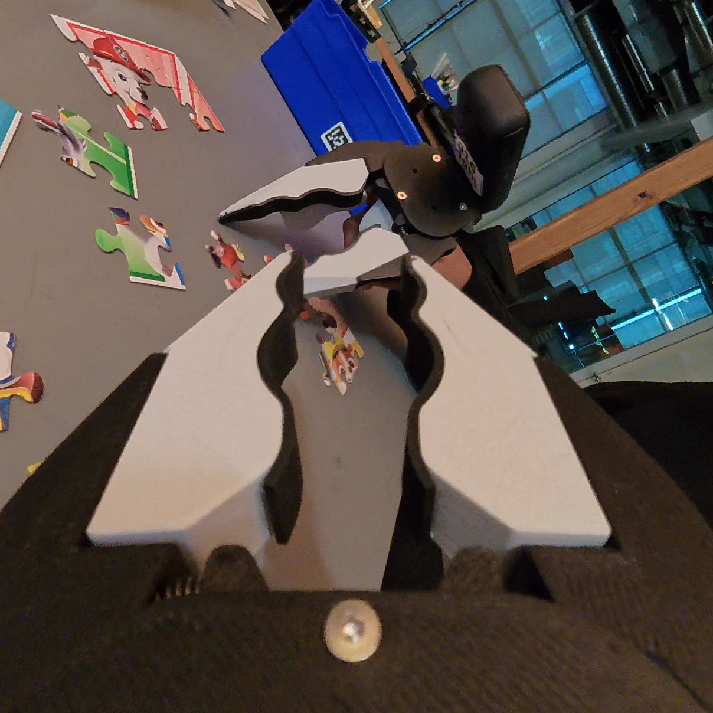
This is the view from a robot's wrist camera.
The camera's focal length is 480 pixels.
- From the viewpoint of this shot, is the point at (x=667, y=8) under 100 inches away?
= Nope.
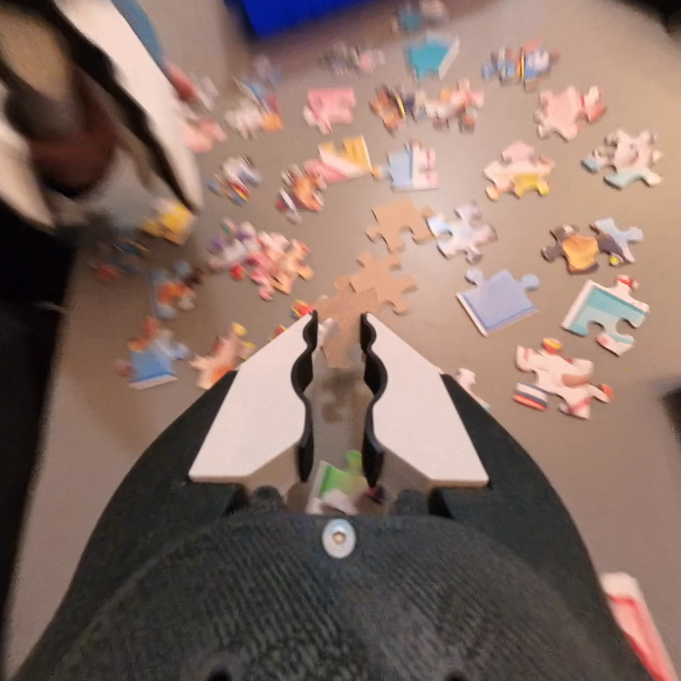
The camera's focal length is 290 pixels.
- From the viewpoint of this shot, is the point at (x=669, y=133) under 5.1 inches away?
= Nope.
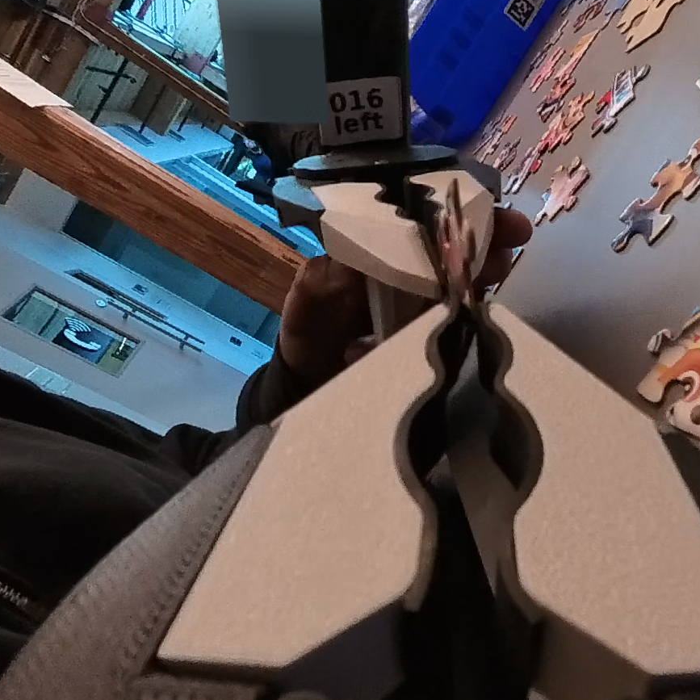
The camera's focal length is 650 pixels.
- From the viewpoint of this shot, is the point at (x=232, y=658) under 1.2 inches away?
= Nope.
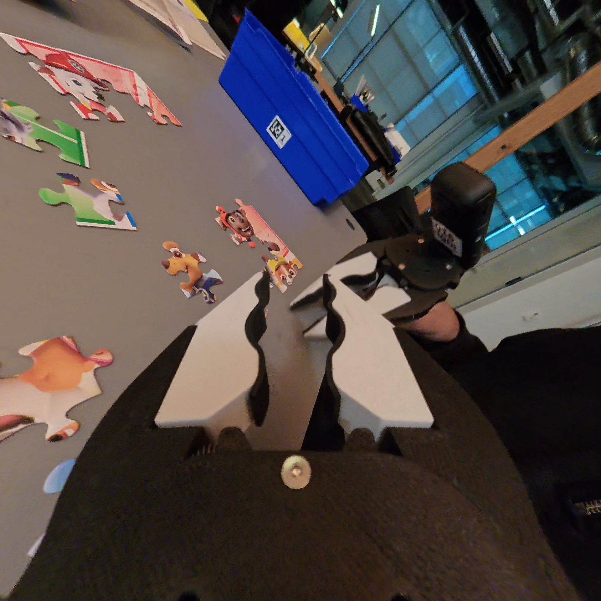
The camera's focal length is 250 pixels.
- From the viewpoint of this shot, is the point at (x=88, y=97) under 20 inches away?
= Yep.
